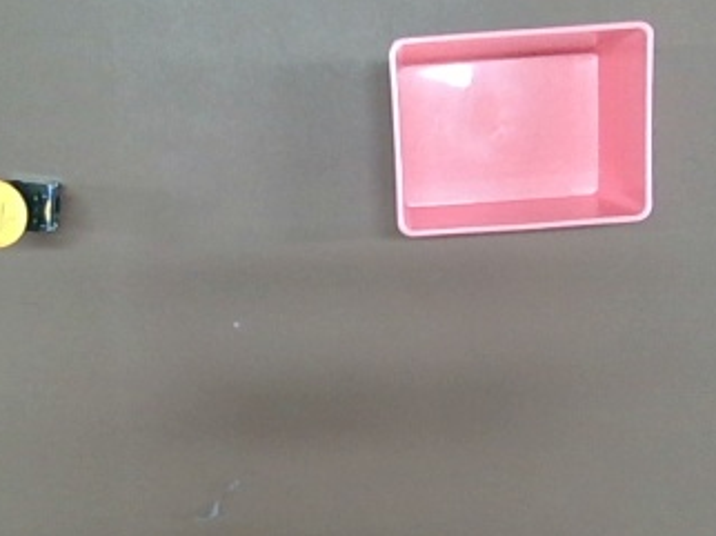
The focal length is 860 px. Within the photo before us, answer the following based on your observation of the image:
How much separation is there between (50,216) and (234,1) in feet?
0.58

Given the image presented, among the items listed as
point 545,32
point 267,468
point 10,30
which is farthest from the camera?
point 267,468

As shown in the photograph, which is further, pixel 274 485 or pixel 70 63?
pixel 274 485

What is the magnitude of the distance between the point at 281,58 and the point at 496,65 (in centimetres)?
13.5

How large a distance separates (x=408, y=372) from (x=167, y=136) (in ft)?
0.72

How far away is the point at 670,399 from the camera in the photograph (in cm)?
59.1

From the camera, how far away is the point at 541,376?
23.01 inches

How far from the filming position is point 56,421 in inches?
22.65

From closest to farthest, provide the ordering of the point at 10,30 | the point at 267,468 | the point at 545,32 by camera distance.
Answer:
1. the point at 545,32
2. the point at 10,30
3. the point at 267,468

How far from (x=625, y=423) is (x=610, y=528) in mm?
78

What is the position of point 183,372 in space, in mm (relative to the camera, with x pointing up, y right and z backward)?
(-71, -118, -574)

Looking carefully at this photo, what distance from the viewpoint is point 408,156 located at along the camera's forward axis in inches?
21.89

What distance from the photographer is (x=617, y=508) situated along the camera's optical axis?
0.60m

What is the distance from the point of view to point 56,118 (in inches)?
21.42

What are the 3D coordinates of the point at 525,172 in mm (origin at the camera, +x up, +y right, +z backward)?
(60, 106, -561)

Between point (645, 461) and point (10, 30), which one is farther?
point (645, 461)

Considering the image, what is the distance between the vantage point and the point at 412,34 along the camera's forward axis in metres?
0.55

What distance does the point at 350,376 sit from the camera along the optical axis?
579mm

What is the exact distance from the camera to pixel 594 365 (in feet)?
1.92

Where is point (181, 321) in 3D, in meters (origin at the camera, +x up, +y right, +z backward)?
(-0.036, -0.118, -0.568)

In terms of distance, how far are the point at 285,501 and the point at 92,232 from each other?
0.23 metres

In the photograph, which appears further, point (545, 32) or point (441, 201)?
point (441, 201)

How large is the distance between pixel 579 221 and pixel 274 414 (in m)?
0.24
